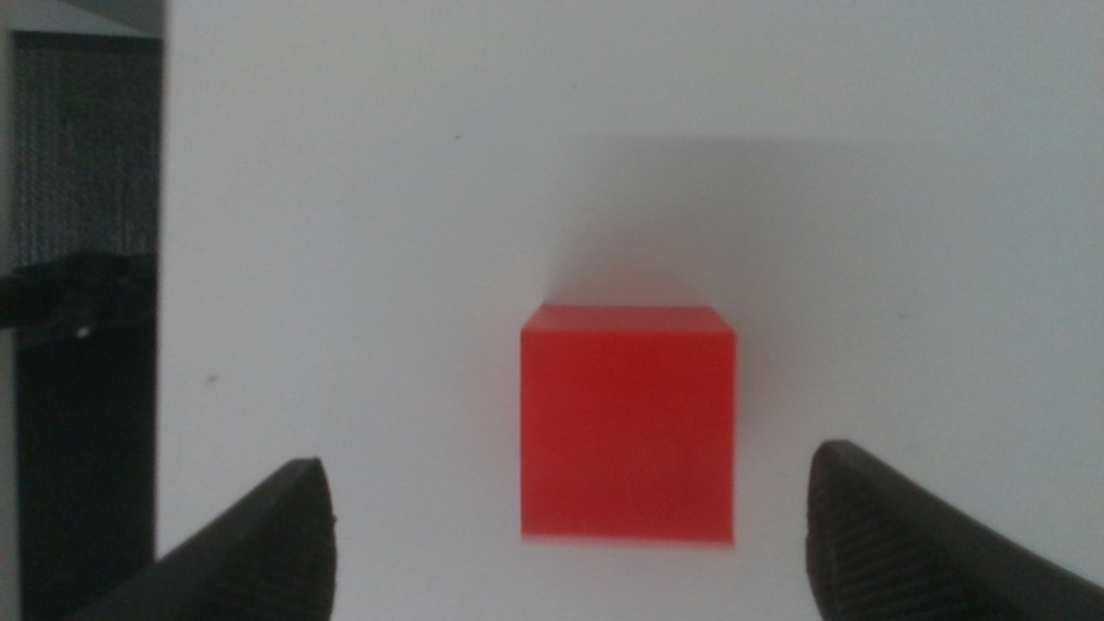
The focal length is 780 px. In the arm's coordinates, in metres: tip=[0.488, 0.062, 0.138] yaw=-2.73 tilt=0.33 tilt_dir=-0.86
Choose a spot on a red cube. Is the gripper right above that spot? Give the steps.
Red cube: pixel (628, 423)
Going straight down, the gripper lands at: (601, 426)
Offset right in the picture ≈ 0.006 m
Offset up in the picture ≈ 0.001 m
Picture right, in the arm's axes = (cos(yaw), sin(yaw)) = (cos(-2.73), sin(-2.73)) = (-0.916, -0.400)
Picture up, in the arm's axes = (-sin(yaw), cos(yaw)) = (0.400, -0.916)
Move = offset right * picture right + offset up * picture up = 0.006 * (-0.916, -0.400) + 0.001 * (0.400, -0.916) = (-0.005, -0.003) m
New position = tip + move = (0.488, 0.062) + (-0.005, -0.003) = (0.483, 0.059) m
Distance to move = sqrt((-0.005)^2 + (-0.003)^2) = 0.006 m
Lined up (within 0.02 m)? 0.006 < 0.02, so yes
